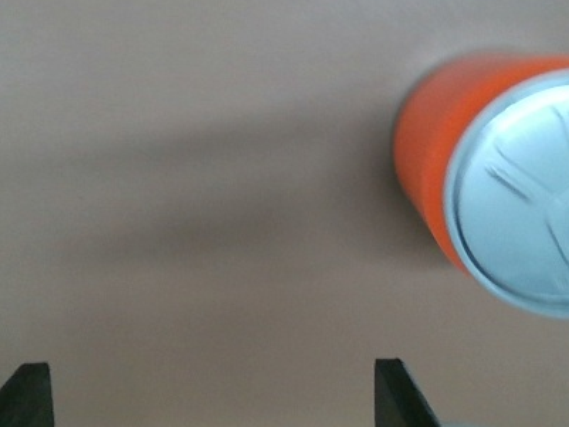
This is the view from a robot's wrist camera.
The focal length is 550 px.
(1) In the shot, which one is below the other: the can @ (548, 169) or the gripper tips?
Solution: the gripper tips
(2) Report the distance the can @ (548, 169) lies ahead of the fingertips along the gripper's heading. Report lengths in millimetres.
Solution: 194
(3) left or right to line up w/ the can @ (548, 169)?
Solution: right
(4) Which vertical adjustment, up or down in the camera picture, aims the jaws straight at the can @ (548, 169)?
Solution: up
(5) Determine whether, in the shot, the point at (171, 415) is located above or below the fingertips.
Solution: below
